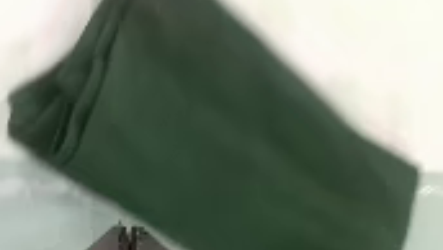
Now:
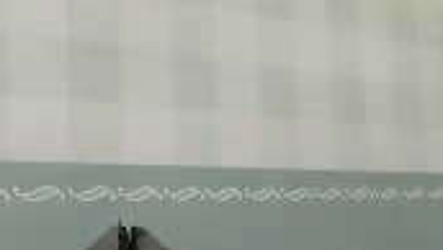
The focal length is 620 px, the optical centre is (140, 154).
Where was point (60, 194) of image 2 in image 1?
[76, 188]
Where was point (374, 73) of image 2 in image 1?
[367, 78]
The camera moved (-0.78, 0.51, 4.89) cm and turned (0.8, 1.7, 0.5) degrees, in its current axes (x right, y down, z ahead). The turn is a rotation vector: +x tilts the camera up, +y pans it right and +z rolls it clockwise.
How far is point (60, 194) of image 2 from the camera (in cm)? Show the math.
Match in image 1: (76, 188)
Lens distortion: small
With the camera's turn undone = (76, 188) rotated by (-0.8, -1.7, -0.5) degrees = (58, 197)
Shift in y = 197 - 194 = 3 px, too small to triangulate
Estimated depth ≈ 36.8 cm
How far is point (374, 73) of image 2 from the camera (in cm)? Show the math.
Match in image 1: (367, 78)
Lens distortion: small
With the camera's turn undone = (367, 78) rotated by (-0.8, -1.7, -0.5) degrees = (345, 86)
Shift in x = 345 - 374 = -29 px
Pixels from centre = 345 - 140 = 205 px
Depth = (focal length * move right - pixels from centre * move ahead) / shift = (620 * (-0.78) - 205 * 4.89) / (-29) = (-483.6 - 1002.45) / (-29) = -1486.05 / (-29) = 51.2 cm
